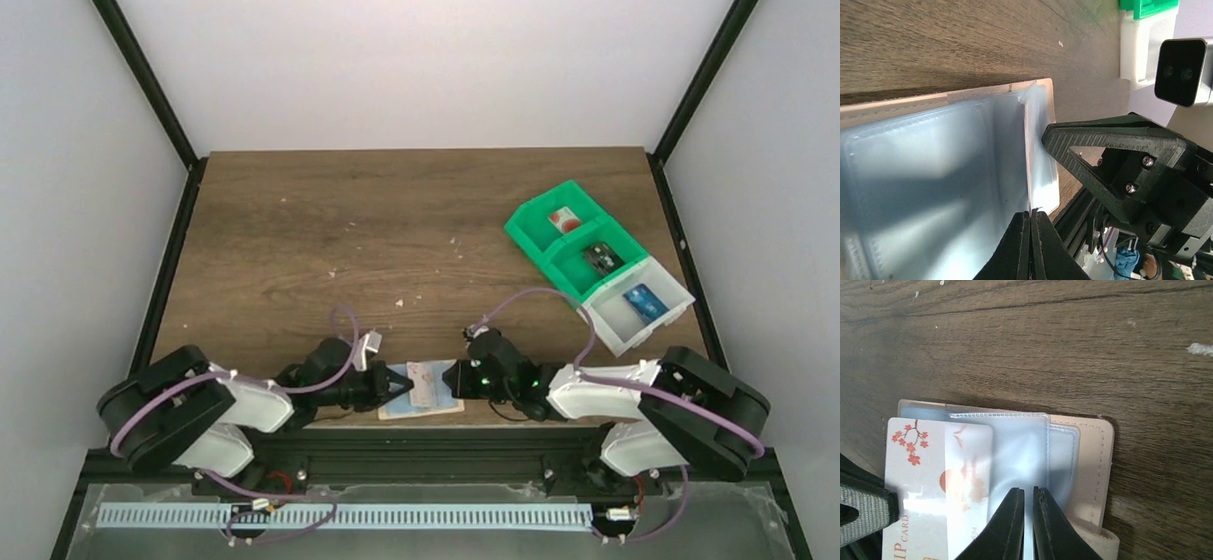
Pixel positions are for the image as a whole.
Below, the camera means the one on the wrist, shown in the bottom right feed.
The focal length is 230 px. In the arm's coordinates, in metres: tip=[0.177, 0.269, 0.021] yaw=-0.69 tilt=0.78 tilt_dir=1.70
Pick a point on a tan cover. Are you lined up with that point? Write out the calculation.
Tan cover: pixel (1093, 467)
Where the gripper would land if lowered vertically: (1033, 500)
Gap right in the image: about 0.026 m
Gap up in the image: about 0.016 m
Image right, in the arm's axes = (cos(yaw), sin(yaw)) = (cos(-0.69), sin(-0.69)) = (0.771, -0.637)
Image up, in the arm's axes = (-sin(yaw), cos(yaw)) = (0.637, 0.771)
Move = gap right * image right + gap up * image up = 0.026 * (0.771, -0.637) + 0.016 * (0.637, 0.771) = (0.030, -0.004) m
Target = tip + move = (0.177, 0.269) + (0.030, -0.004) = (0.207, 0.265) m
Length of the move = sqrt(0.030^2 + (-0.004)^2) = 0.030 m
Lined up (within 0.02 m)? 0.030 >= 0.02, so no
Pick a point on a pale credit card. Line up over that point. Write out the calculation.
Pale credit card: pixel (936, 479)
Where the gripper would land if lowered vertically: (1033, 500)
Gap right in the image: about -0.045 m
Gap up in the image: about 0.007 m
Image right, in the arm's axes = (cos(yaw), sin(yaw)) = (cos(-0.69), sin(-0.69)) = (0.771, -0.637)
Image up, in the arm's axes = (-sin(yaw), cos(yaw)) = (0.637, 0.771)
Move = gap right * image right + gap up * image up = -0.045 * (0.771, -0.637) + 0.007 * (0.637, 0.771) = (-0.030, 0.034) m
Target = tip + move = (0.177, 0.269) + (-0.030, 0.034) = (0.147, 0.303) m
Length of the move = sqrt((-0.030)^2 + 0.034^2) = 0.045 m
Lined up before moving (within 0.02 m)? 0.045 >= 0.02, so no
